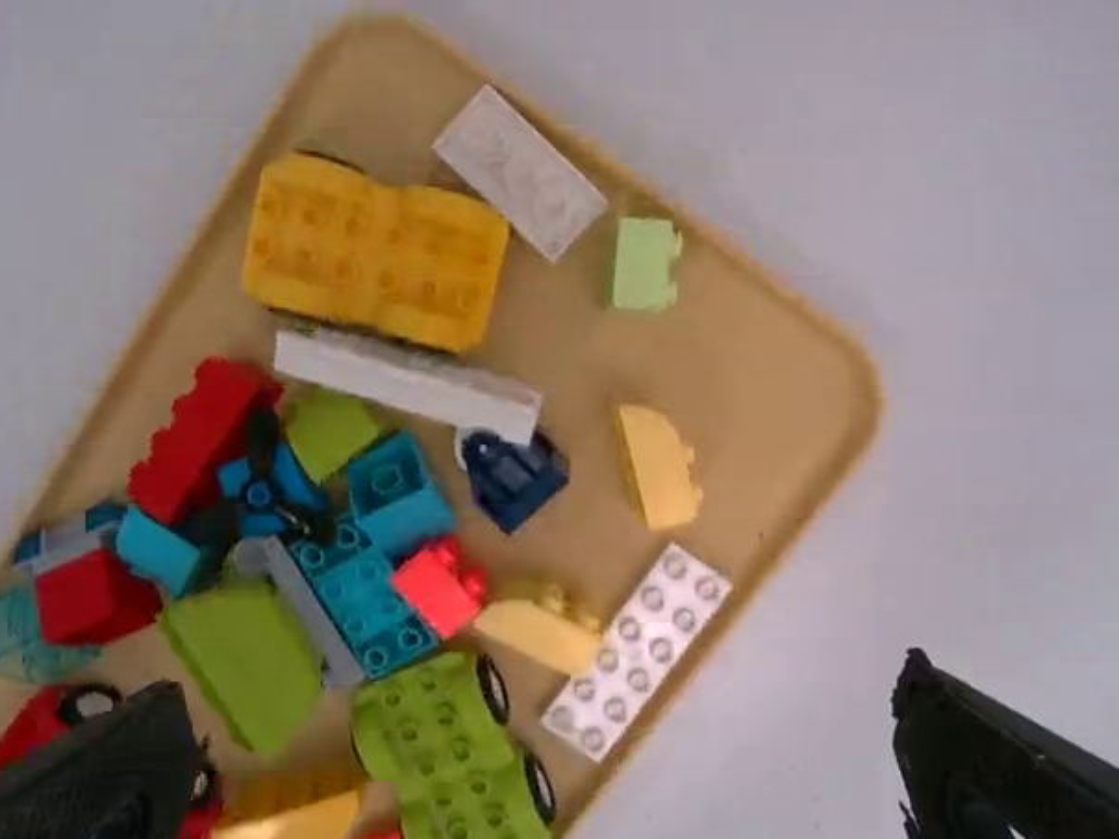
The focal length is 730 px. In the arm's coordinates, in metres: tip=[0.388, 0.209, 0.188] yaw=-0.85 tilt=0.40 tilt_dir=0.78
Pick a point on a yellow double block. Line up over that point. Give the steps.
Yellow double block: pixel (378, 250)
Spot straight below the gripper: (557, 503)
Offset right in the picture ≈ -0.066 m
Offset up in the picture ≈ 0.101 m
Picture right, in the arm's axes = (cos(yaw), sin(yaw)) = (cos(-0.85), sin(-0.85)) = (0.660, -0.751)
Picture up, in the arm's axes = (-sin(yaw), cos(yaw)) = (0.751, 0.660)
Move = offset right × picture right + offset up × picture up = -0.066 × (0.660, -0.751) + 0.101 × (0.751, 0.660) = (0.032, 0.116) m
Goal = tip + move = (0.388, 0.209) + (0.032, 0.116) = (0.420, 0.325) m
Distance to move = √(0.032² + 0.116²) = 0.120 m
Lined up before the move (within 0.02 m)? 0.120 ≥ 0.02, so no
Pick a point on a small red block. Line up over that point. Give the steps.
Small red block: pixel (440, 584)
Spot straight below the gripper: (557, 503)
Offset right in the picture ≈ -0.045 m
Offset up in the picture ≈ -0.027 m
Picture right, in the arm's axes = (cos(yaw), sin(yaw)) = (cos(-0.85), sin(-0.85)) = (0.660, -0.751)
Picture up, in the arm's axes = (-sin(yaw), cos(yaw)) = (0.751, 0.660)
Move = offset right × picture right + offset up × picture up = -0.045 × (0.660, -0.751) + (-0.027) × (0.751, 0.660) = (-0.050, 0.016) m
Goal = tip + move = (0.388, 0.209) + (-0.050, 0.016) = (0.338, 0.225) m
Distance to move = √((-0.050)² + 0.016²) = 0.052 m
Lined up before the move (within 0.02 m)? 0.052 ≥ 0.02, so no
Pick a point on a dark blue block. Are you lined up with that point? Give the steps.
Dark blue block: pixel (512, 476)
Spot straight below the gripper: (557, 503)
Offset right in the picture ≈ -0.017 m
Offset up in the picture ≈ 0.015 m
Picture right, in the arm's axes = (cos(yaw), sin(yaw)) = (cos(-0.85), sin(-0.85)) = (0.660, -0.751)
Picture up, in the arm's axes = (-sin(yaw), cos(yaw)) = (0.751, 0.660)
Move = offset right × picture right + offset up × picture up = -0.017 × (0.660, -0.751) + 0.015 × (0.751, 0.660) = (0.000, 0.023) m
Goal = tip + move = (0.388, 0.209) + (0.000, 0.023) = (0.388, 0.232) m
Distance to move = √(0.000² + 0.023²) = 0.023 m
Lined up (within 0.02 m)? 0.023 ≥ 0.02, so no
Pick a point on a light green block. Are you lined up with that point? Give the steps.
Light green block: pixel (645, 263)
Spot straight below the gripper: (557, 503)
Offset right in the picture ≈ 0.034 m
Offset up in the picture ≈ 0.094 m
Picture right, in the arm's axes = (cos(yaw), sin(yaw)) = (cos(-0.85), sin(-0.85)) = (0.660, -0.751)
Picture up, in the arm's axes = (-sin(yaw), cos(yaw)) = (0.751, 0.660)
Move = offset right × picture right + offset up × picture up = 0.034 × (0.660, -0.751) + 0.094 × (0.751, 0.660) = (0.093, 0.037) m
Goal = tip + move = (0.388, 0.209) + (0.093, 0.037) = (0.481, 0.246) m
Distance to move = √(0.093² + 0.037²) = 0.100 m
Lined up (within 0.02 m)? 0.100 ≥ 0.02, so no
